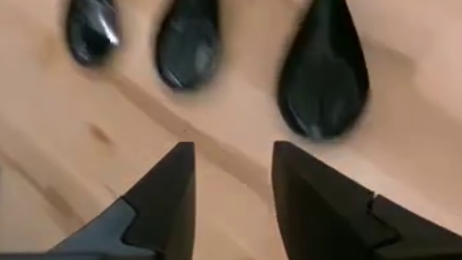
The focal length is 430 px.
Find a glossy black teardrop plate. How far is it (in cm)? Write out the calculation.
Pixel: (323, 82)
Endpoints: (294, 39), (367, 71)
Span in pixels = sqrt((367 - 294)^2 + (71 - 39)^2) = 80 px
Actual span: about 4.1 cm
Distance from the camera = focal length * actual span / span in pixels = 430 * 4.1 / 80 = 22.0 cm
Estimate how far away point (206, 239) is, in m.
0.273
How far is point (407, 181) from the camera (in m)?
0.224
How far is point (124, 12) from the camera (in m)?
0.306
